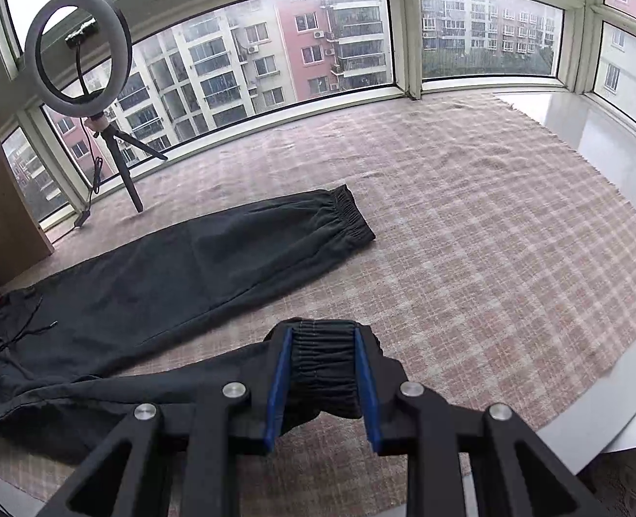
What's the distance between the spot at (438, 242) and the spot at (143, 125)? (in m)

~0.682 m

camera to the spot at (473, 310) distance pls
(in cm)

~29.7 cm

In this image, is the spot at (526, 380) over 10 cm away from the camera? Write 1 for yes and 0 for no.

1

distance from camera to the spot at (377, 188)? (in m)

~0.443 m

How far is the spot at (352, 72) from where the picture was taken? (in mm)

~633 mm

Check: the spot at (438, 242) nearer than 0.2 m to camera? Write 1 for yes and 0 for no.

0

